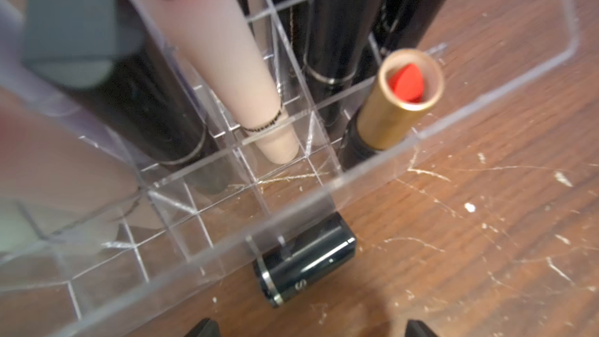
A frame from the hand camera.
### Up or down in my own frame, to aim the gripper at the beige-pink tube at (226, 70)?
up

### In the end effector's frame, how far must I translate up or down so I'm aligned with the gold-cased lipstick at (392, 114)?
up by 7.5 cm

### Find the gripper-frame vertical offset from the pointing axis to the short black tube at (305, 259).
up by 2.1 cm

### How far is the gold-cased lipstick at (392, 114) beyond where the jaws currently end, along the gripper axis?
approx. 0.6 cm

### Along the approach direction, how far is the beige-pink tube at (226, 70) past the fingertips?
approx. 1.3 cm

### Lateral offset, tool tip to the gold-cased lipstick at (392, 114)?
right by 2.3 cm

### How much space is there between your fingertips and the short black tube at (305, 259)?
approx. 2.4 cm

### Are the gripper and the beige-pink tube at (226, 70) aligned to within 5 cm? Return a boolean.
false

